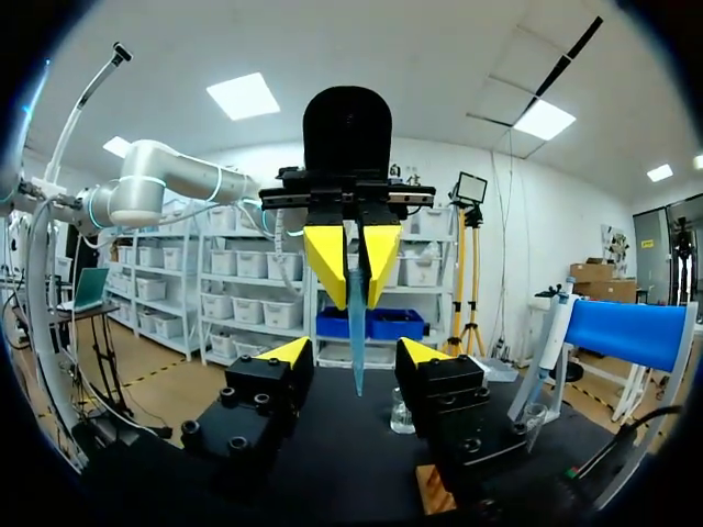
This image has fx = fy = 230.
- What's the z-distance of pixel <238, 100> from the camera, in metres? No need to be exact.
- 1.66 m
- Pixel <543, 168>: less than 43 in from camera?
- no
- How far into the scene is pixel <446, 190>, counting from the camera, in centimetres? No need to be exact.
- 237 cm
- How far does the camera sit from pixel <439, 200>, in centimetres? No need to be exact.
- 236 cm
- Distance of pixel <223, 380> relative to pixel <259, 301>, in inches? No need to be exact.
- 34 in
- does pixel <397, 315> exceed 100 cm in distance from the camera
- yes
